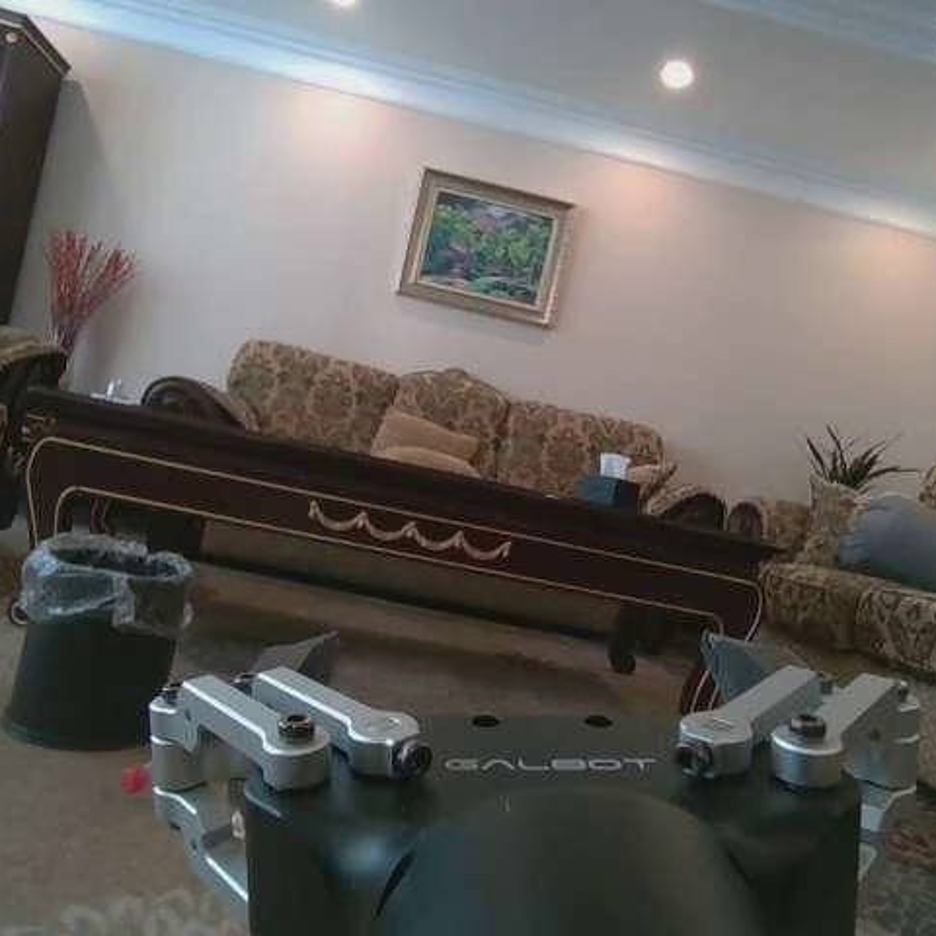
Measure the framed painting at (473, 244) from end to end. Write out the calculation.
Actual size ≈ 78.9 cm
Opposite edges: (411, 230), (561, 265)
Apparent size = √((561 − 411)² + (265 − 230)²) = 154 px
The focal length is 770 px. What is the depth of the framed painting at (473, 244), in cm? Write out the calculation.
Depth = focal length × actual size ÷ apparent size = 770 × 78.9 ÷ 154 = 394.5 cm
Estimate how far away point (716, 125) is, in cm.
389.0
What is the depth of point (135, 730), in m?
1.157
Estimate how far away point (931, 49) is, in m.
3.042
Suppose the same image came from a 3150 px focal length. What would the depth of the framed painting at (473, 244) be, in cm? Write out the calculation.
Depth = focal length × actual size ÷ apparent size = 3150 × 78.9 ÷ 154 = 1613.9 cm
